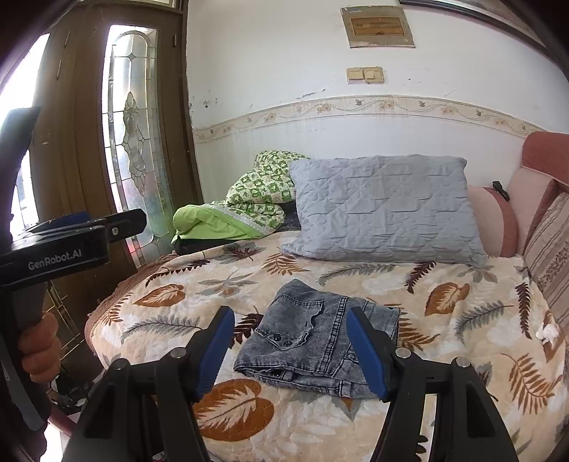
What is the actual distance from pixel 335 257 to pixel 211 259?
41.8 centimetres

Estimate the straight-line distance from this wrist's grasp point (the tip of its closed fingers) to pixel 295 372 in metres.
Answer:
0.211

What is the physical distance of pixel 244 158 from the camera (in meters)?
1.184

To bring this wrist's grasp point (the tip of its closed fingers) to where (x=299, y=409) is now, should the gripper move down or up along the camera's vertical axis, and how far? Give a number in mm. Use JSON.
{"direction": "down", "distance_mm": 195}

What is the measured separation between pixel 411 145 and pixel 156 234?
1384 mm

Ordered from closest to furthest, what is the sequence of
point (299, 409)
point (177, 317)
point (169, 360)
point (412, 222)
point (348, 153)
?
point (169, 360)
point (299, 409)
point (177, 317)
point (412, 222)
point (348, 153)

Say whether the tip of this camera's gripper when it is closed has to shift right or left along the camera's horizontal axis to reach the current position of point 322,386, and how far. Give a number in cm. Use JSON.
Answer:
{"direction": "right", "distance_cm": 4.7}

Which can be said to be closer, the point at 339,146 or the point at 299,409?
the point at 299,409

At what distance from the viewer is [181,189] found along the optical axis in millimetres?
1190

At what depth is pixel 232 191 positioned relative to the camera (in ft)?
2.678

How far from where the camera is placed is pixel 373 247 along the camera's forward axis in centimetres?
58.9

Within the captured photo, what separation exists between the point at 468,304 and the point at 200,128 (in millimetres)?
1614

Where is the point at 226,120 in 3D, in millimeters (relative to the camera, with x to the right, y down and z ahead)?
(-373, -787, 1116)

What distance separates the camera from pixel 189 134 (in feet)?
3.667

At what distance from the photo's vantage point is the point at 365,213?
2.044ft

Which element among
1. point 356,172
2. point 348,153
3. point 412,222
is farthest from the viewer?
point 348,153

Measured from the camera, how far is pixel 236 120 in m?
1.094

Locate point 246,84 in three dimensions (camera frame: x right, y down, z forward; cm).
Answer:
(-23.6, -94.9, 96.1)

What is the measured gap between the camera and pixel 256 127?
3.501ft

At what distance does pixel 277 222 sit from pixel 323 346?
57.6cm

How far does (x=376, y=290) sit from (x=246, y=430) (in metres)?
0.421

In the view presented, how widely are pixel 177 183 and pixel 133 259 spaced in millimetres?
523

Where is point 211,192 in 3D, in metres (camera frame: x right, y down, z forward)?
(-0.520, -0.395, 1.379)

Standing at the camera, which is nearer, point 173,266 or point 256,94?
point 173,266

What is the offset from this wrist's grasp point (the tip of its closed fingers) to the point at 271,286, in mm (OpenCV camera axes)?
(-44, 56, 433)

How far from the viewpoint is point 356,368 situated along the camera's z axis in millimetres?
267

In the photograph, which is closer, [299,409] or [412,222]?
[299,409]
